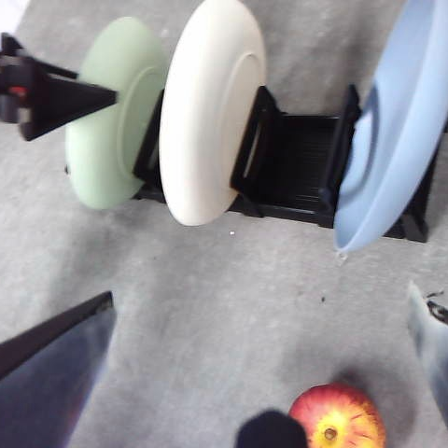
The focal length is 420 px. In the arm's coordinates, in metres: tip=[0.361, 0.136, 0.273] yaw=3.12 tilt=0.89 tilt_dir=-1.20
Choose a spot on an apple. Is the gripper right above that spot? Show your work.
Apple: pixel (338, 417)
Going straight down, the gripper lands at: (396, 375)
Error right in the image ~ -0.035 m
Error up in the image ~ -0.032 m
Image right, in the arm's axes = (cos(yaw), sin(yaw)) = (cos(3.12), sin(3.12)) = (-1.000, 0.022)
Image up, in the arm's axes = (-sin(yaw), cos(yaw)) = (-0.022, -1.000)
Move = error right * image right + error up * image up = -0.035 * (-1.000, 0.022) + (-0.032) * (-0.022, -1.000) = (0.036, 0.031) m
Target = tip + move = (0.361, 0.136) + (0.036, 0.031) = (0.397, 0.167) m
Distance to move = sqrt(0.036**2 + 0.031**2) = 0.048 m
Lined up (within 0.02 m)? 0.048 >= 0.02, so no
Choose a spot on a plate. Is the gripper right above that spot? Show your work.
Plate: pixel (124, 61)
Going straight down, the gripper lands at: (396, 375)
Error right in the image ~ -0.187 m
Error up in the image ~ 0.266 m
Image right, in the arm's axes = (cos(yaw), sin(yaw)) = (cos(3.12), sin(3.12)) = (-1.000, 0.022)
Image up, in the arm's axes = (-sin(yaw), cos(yaw)) = (-0.022, -1.000)
Move = error right * image right + error up * image up = -0.187 * (-1.000, 0.022) + 0.266 * (-0.022, -1.000) = (0.181, -0.270) m
Target = tip + move = (0.361, 0.136) + (0.181, -0.270) = (0.542, -0.134) m
Distance to move = sqrt(0.181**2 + (-0.270)**2) = 0.325 m
Lined up (within 0.02 m)? 0.325 >= 0.02, so no
